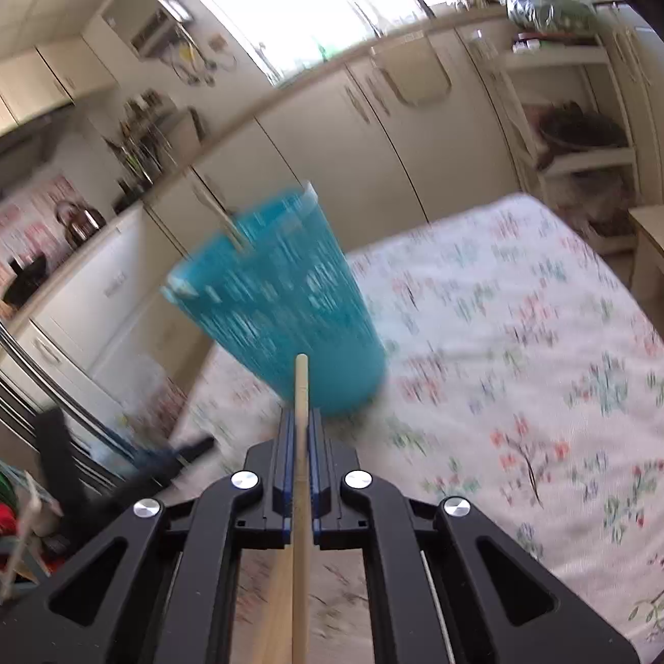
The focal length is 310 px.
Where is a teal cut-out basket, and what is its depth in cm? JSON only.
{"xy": [283, 296], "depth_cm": 19.2}
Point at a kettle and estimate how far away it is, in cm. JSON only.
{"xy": [81, 220], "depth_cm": 120.8}
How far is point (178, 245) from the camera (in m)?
1.447
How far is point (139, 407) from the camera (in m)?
0.938
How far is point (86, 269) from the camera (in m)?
1.041
